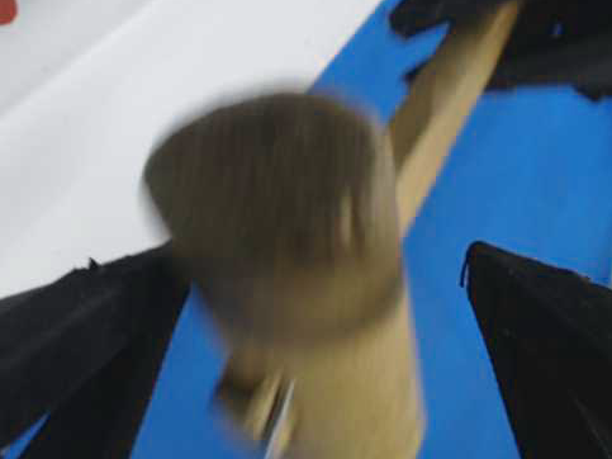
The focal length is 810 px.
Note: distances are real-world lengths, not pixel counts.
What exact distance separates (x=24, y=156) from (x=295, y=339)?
21.1cm

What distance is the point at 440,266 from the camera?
0.467 m

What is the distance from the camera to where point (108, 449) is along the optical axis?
0.424ft

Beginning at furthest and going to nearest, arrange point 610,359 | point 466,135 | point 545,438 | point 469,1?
point 466,135
point 469,1
point 545,438
point 610,359

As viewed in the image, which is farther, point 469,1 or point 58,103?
point 58,103

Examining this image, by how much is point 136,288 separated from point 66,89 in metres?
0.201

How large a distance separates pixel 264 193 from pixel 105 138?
0.227 metres

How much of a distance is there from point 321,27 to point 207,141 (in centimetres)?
31.7

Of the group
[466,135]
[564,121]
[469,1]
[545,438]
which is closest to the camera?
[545,438]

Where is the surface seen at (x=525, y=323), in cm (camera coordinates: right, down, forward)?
(3.5, 1.5, 12.9)

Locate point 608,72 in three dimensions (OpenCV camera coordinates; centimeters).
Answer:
(7.9, -4.1, 21.0)

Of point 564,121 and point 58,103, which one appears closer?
point 58,103

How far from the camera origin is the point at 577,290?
12.5 cm

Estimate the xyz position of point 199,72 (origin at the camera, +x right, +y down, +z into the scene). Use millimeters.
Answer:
(-47, -70, 361)

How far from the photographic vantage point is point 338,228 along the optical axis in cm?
10.7

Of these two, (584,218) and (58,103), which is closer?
(58,103)

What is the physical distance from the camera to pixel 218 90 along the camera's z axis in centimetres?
36.7

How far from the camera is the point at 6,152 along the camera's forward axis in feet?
0.968

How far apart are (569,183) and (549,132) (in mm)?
42

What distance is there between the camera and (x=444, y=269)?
0.469 metres

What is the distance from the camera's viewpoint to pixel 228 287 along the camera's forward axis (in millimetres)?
116

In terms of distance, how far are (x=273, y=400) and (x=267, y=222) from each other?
0.119 feet

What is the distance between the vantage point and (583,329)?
108 mm
